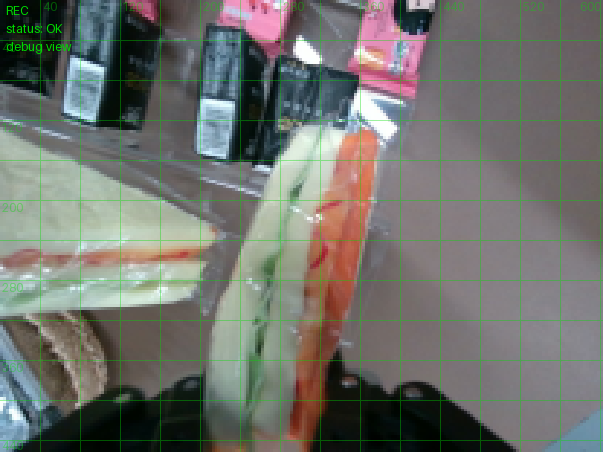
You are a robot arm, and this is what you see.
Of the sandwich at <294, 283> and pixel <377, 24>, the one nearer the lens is the sandwich at <294, 283>.
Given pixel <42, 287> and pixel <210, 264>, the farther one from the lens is pixel <210, 264>.
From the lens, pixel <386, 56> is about 26.6 centimeters away.
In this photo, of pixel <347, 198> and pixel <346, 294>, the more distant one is pixel <347, 198>.
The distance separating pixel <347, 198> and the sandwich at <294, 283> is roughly 4.5 centimeters.
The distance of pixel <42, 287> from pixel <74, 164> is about 7.1 centimeters.
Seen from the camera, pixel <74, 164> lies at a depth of 19.4 centimeters.
